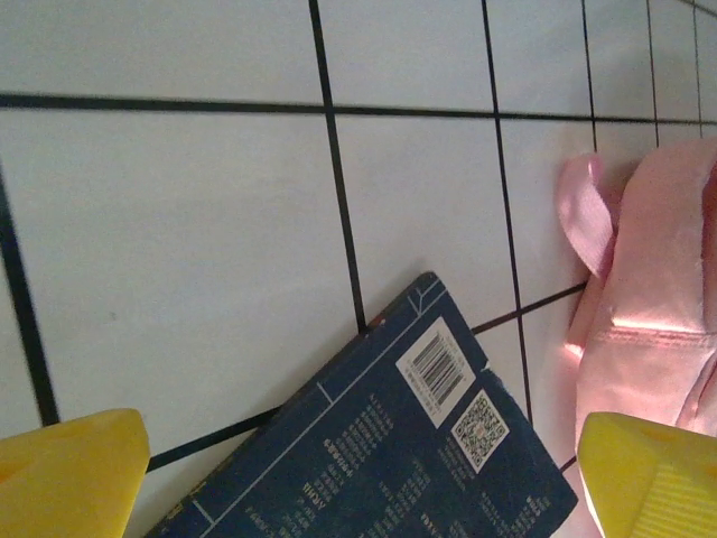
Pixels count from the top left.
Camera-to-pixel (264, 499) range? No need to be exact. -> Approximately 5 inches.
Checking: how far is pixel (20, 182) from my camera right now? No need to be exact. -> Approximately 4 inches.
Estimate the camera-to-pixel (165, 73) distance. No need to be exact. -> Approximately 5 inches.
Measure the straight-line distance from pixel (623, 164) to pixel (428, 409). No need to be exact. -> Approximately 9 inches.
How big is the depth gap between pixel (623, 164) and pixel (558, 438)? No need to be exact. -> Approximately 2 inches.
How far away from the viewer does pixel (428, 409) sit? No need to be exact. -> Approximately 7 inches.
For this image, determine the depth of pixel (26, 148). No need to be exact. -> Approximately 4 inches.
